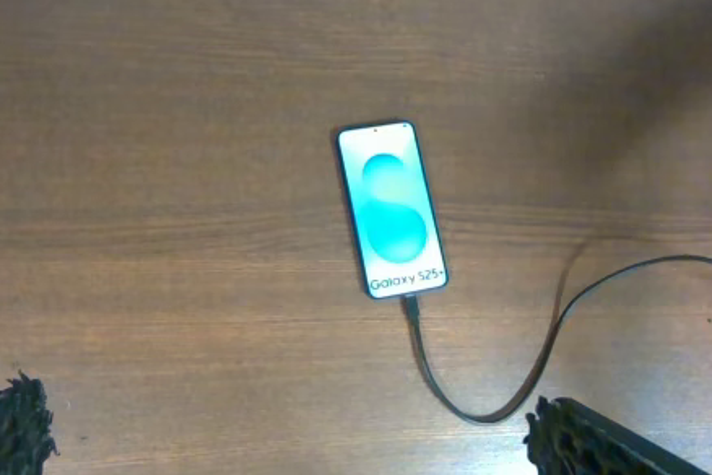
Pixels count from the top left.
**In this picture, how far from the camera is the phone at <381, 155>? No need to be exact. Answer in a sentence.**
Along the camera's viewing axis, the phone at <381, 155> is 0.49 m out.

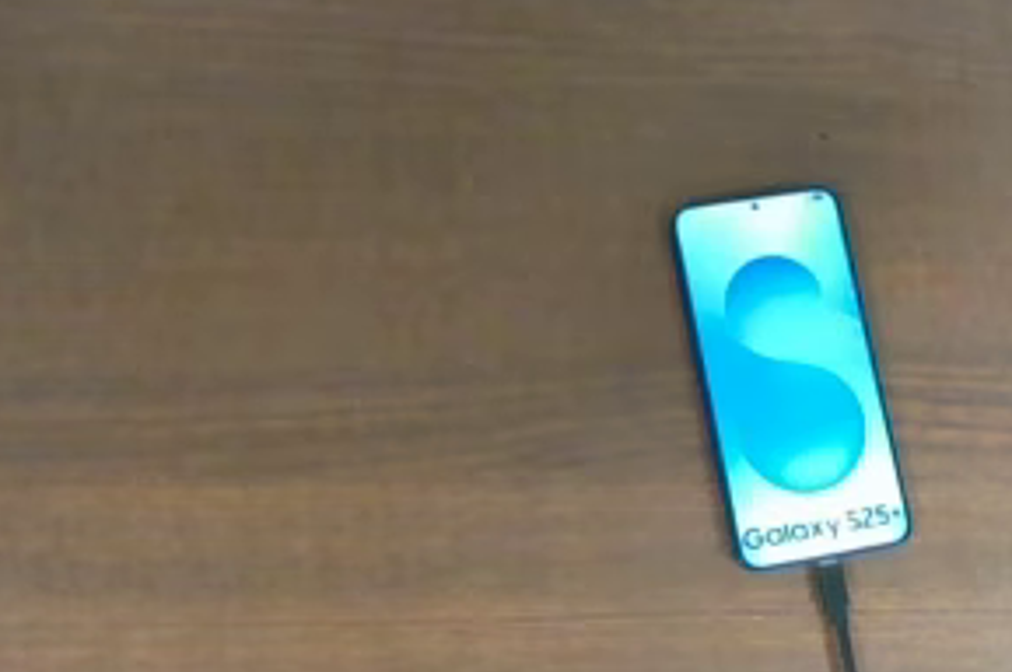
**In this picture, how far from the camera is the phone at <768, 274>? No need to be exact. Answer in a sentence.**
Along the camera's viewing axis, the phone at <768, 274> is 0.49 m out.

